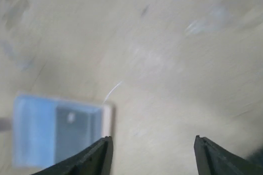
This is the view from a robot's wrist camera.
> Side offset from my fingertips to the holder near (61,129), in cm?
From here, 12.0 centimeters to the left.
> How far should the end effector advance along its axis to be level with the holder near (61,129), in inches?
I'd say 3.7 inches.
